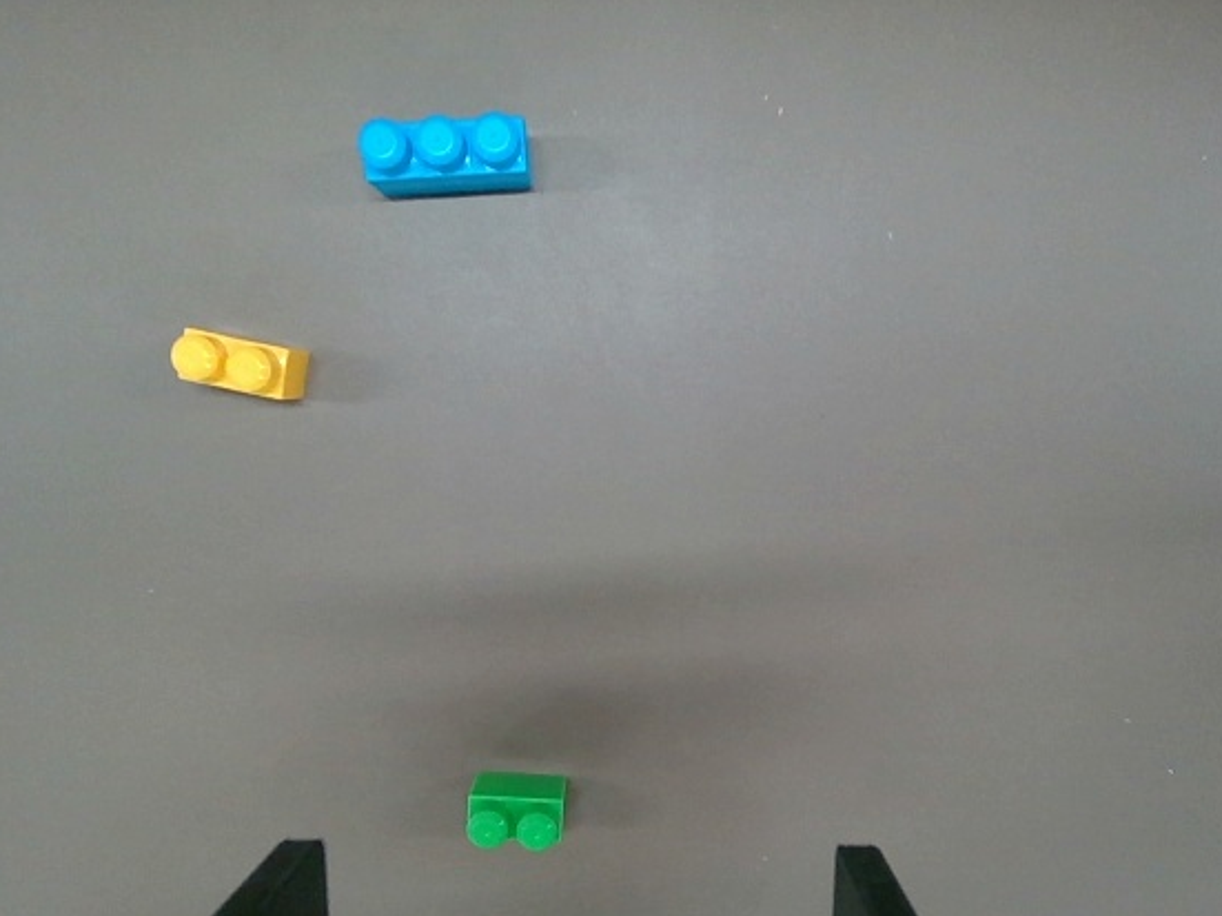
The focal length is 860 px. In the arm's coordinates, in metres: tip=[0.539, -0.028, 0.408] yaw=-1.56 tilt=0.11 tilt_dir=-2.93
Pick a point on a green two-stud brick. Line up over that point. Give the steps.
Green two-stud brick: pixel (511, 803)
Spot straight below the gripper: (610, 512)
Error right in the image ~ -0.069 m
Error up in the image ~ -0.185 m
Image right, in the arm's axes = (cos(yaw), sin(yaw)) = (cos(-1.56), sin(-1.56)) = (0.011, -1.000)
Image up, in the arm's axes = (-sin(yaw), cos(yaw)) = (1.000, 0.011)
Move = error right * image right + error up * image up = -0.069 * (0.011, -1.000) + (-0.185) * (1.000, 0.011) = (-0.186, 0.067) m
New position = tip + move = (0.539, -0.028) + (-0.186, 0.067) = (0.353, 0.039) m
Length of the move = sqrt((-0.186)**2 + 0.067**2) = 0.198 m
Lined up already (within 0.02 m)? 0.198 >= 0.02, so no
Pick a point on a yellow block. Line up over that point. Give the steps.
Yellow block: pixel (211, 360)
Spot straight below the gripper: (610, 512)
Error right in the image ~ -0.231 m
Error up in the image ~ 0.102 m
Image right, in the arm's axes = (cos(yaw), sin(yaw)) = (cos(-1.56), sin(-1.56)) = (0.011, -1.000)
Image up, in the arm's axes = (-sin(yaw), cos(yaw)) = (1.000, 0.011)
Move = error right * image right + error up * image up = -0.231 * (0.011, -1.000) + 0.102 * (1.000, 0.011) = (0.099, 0.232) m
New position = tip + move = (0.539, -0.028) + (0.099, 0.232) = (0.638, 0.204) m
Length of the move = sqrt(0.099**2 + 0.232**2) = 0.252 m
Lined up already (within 0.02 m)? 0.252 >= 0.02, so no
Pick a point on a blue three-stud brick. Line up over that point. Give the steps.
Blue three-stud brick: pixel (438, 156)
Spot straight below the gripper: (610, 512)
Error right in the image ~ -0.092 m
Error up in the image ~ 0.213 m
Image right, in the arm's axes = (cos(yaw), sin(yaw)) = (cos(-1.56), sin(-1.56)) = (0.011, -1.000)
Image up, in the arm's axes = (-sin(yaw), cos(yaw)) = (1.000, 0.011)
Move = error right * image right + error up * image up = -0.092 * (0.011, -1.000) + 0.213 * (1.000, 0.011) = (0.212, 0.094) m
New position = tip + move = (0.539, -0.028) + (0.212, 0.094) = (0.751, 0.066) m
Length of the move = sqrt(0.212**2 + 0.094**2) = 0.232 m
Lined up already (within 0.02 m)? 0.232 >= 0.02, so no
